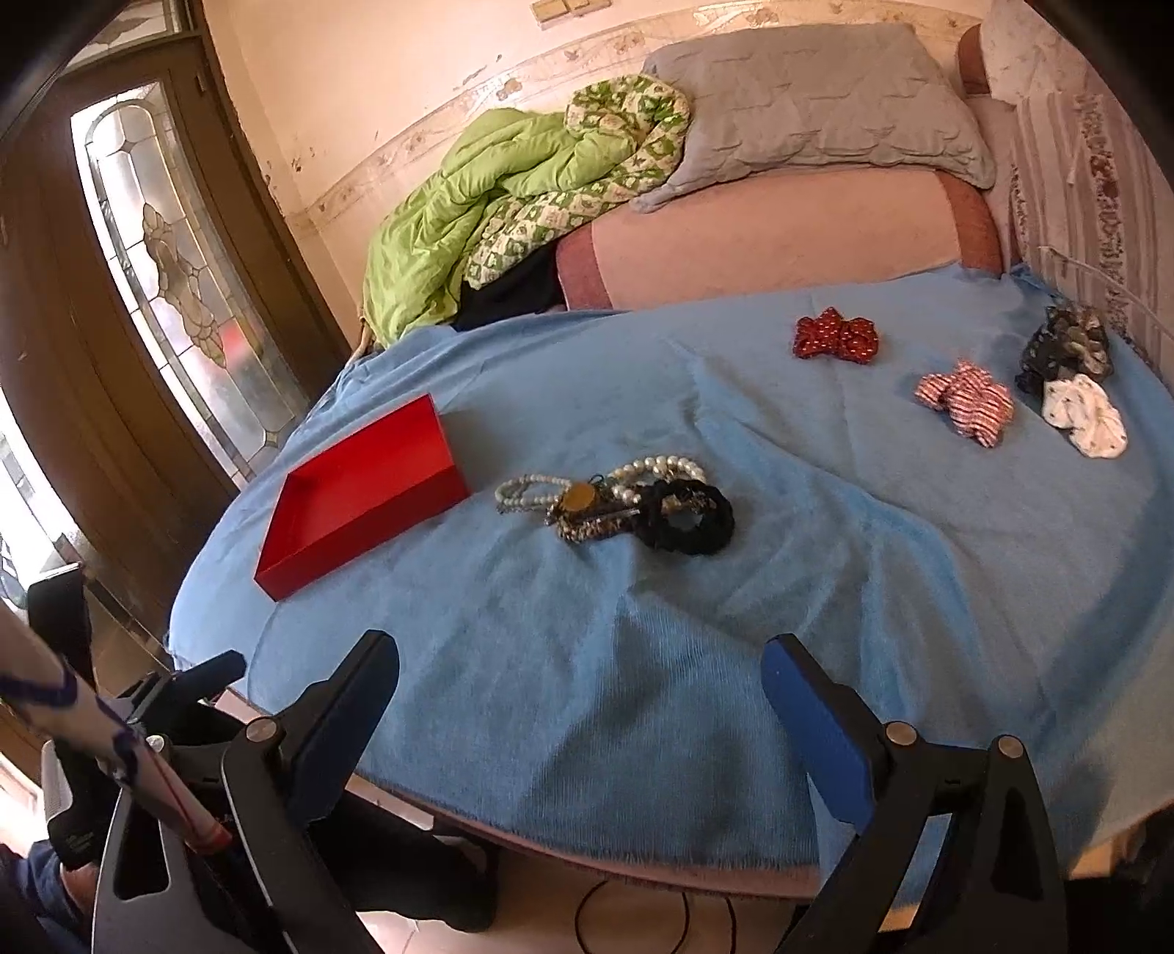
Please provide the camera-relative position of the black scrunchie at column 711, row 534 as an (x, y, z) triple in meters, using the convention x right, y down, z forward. (0.079, 0.017, 0.263)
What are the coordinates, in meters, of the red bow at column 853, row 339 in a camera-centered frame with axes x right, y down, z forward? (0.261, -0.159, 0.349)
